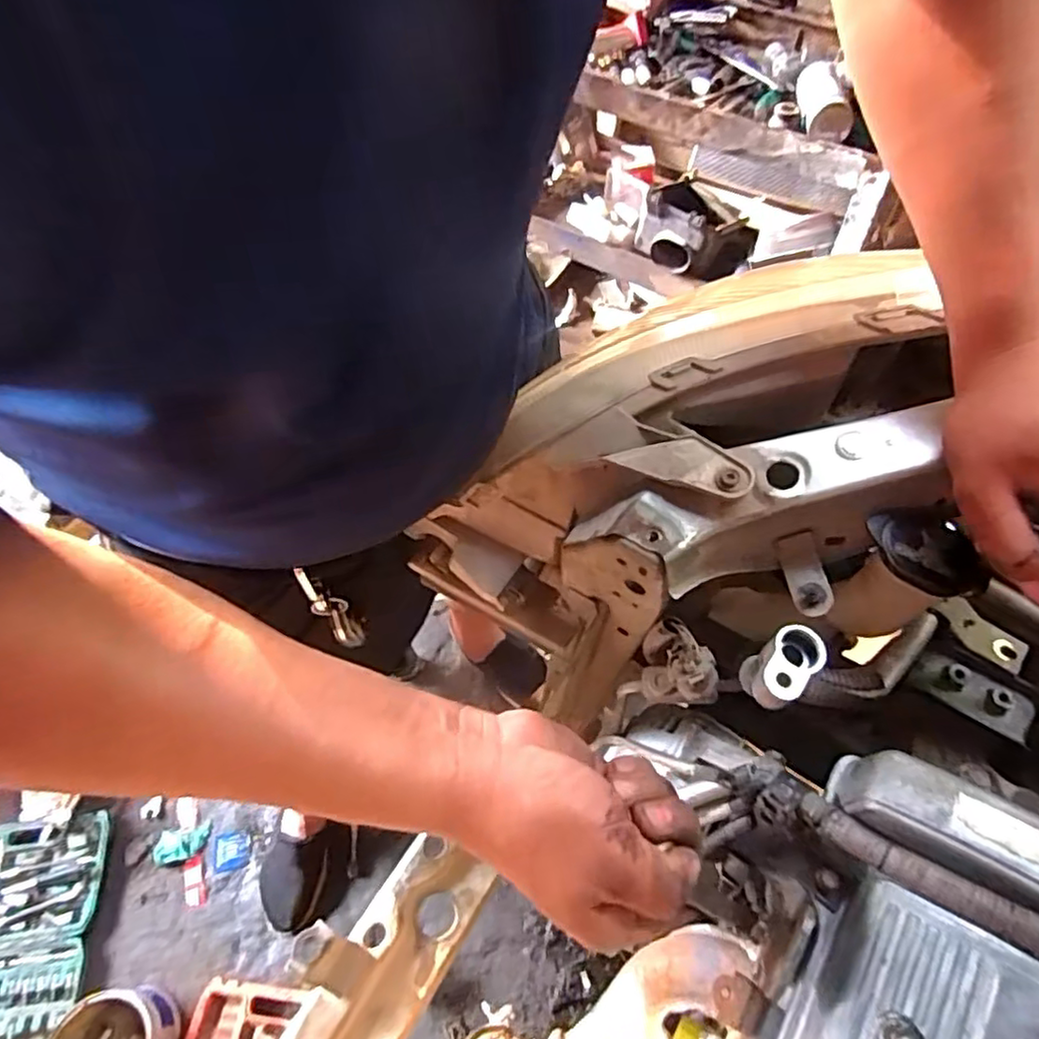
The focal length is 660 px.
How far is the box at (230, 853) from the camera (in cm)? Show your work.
Edges: (229, 832), (229, 874)
True size: about 7.8 cm
Size in the image = 874 - 832 = 42 px
Depth = focal length * true size / size in the image = 660 * 7.8 / 42 = 122.6 cm
